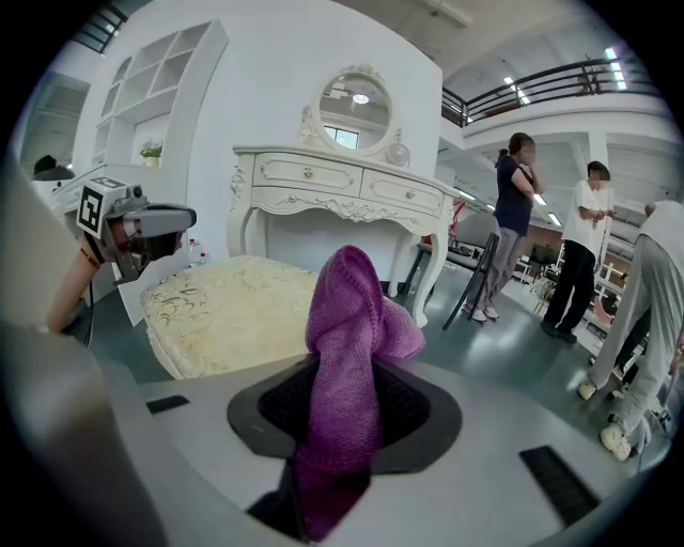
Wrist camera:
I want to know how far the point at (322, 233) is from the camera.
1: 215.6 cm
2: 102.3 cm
2
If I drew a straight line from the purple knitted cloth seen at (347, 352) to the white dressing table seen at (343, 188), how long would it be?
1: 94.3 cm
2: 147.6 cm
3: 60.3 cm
3
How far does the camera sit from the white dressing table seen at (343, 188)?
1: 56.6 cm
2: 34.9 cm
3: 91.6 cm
1
